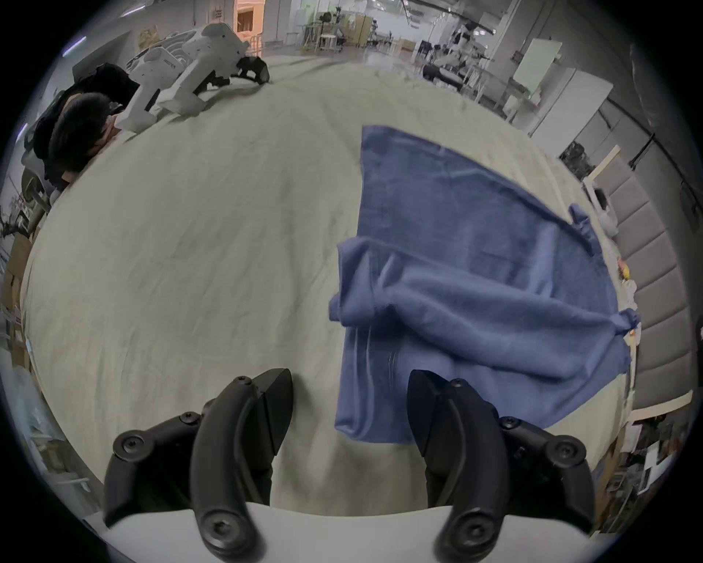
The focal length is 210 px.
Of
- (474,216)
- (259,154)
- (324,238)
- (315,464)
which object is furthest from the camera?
(474,216)

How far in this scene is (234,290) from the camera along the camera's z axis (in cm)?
11.8

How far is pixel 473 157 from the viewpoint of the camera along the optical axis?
26.2 cm

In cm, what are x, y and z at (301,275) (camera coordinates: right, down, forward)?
(-3.2, -0.5, 13.1)

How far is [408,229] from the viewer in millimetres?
187

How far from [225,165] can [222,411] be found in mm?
210

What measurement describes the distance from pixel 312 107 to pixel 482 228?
302 millimetres

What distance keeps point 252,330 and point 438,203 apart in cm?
21.7

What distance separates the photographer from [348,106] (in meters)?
0.26

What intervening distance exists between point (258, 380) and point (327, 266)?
83 mm

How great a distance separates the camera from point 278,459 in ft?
0.30

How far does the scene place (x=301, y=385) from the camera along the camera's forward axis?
0.11m

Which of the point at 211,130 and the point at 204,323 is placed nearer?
the point at 204,323

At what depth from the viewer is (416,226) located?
190 millimetres

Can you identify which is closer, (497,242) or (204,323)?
(204,323)

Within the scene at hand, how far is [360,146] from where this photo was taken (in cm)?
20.9

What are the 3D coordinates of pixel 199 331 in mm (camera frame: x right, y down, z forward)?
(-94, 30, 104)

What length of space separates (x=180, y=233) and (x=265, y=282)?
9.0cm

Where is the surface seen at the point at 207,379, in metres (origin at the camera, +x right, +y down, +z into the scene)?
(-0.086, 0.057, 0.096)

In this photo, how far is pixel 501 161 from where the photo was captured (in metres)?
0.29

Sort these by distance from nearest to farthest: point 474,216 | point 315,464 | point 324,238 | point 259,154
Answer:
1. point 315,464
2. point 324,238
3. point 259,154
4. point 474,216

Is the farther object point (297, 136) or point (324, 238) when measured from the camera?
point (297, 136)

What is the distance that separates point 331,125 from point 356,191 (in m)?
0.14
